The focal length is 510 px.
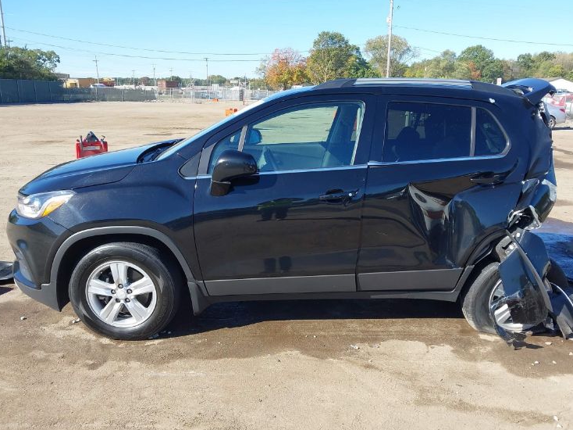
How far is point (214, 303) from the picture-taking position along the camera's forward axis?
172 inches

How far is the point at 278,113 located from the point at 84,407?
2.43 meters

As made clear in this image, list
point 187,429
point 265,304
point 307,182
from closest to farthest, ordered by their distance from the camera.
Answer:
point 187,429 < point 307,182 < point 265,304

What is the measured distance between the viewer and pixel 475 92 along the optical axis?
3989 millimetres

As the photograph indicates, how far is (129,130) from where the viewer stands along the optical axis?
75.4 feet

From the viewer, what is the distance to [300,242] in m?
3.80

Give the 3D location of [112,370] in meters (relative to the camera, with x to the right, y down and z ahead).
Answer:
(-1.24, 1.11, 3.66)

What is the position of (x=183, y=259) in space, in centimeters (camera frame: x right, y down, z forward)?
(-77, 33, 384)

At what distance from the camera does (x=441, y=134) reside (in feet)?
12.8

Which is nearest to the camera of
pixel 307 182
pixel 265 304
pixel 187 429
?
pixel 187 429

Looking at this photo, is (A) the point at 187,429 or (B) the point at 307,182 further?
(B) the point at 307,182

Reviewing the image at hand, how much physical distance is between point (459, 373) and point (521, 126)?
1.94m

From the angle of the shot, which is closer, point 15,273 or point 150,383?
point 150,383

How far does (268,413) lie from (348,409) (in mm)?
507

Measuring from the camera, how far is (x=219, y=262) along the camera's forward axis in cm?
385

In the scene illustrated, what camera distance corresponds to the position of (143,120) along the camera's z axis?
104 ft

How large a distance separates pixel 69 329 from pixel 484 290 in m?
3.39

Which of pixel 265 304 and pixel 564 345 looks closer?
pixel 564 345

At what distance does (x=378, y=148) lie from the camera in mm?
3813

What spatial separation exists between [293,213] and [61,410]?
6.51ft

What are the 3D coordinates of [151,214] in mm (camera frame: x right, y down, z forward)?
(-984, -3, 3739)

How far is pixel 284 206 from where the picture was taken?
3727mm

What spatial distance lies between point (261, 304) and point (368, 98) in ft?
6.89
